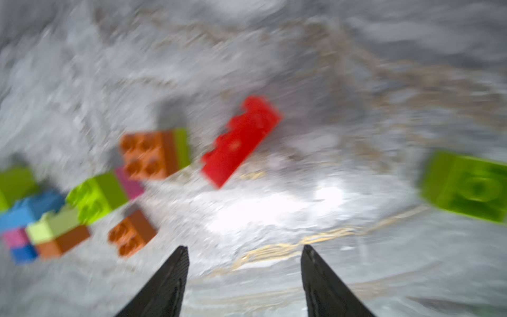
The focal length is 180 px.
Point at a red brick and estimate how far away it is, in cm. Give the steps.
Position in the image: (240, 140)
Edges: (226, 131), (251, 152)
Span in the image = sqrt((251 - 226)**2 + (152 - 131)**2) = 33 px
True span ~ 2.2 cm
Distance = focal length * true span / span in the image = 180 * 2.2 / 33 = 12.0 cm
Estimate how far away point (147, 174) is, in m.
0.126
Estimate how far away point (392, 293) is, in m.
0.145
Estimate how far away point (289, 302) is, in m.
0.169
